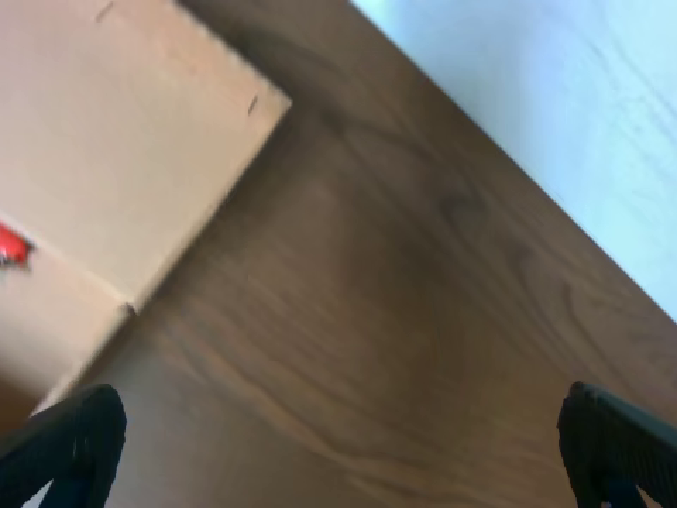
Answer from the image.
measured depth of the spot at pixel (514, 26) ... 36.8 centimetres
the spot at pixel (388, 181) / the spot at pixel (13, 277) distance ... 30.7 centimetres
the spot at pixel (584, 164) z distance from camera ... 44.0 centimetres
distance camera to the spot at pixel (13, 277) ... 31.1 centimetres
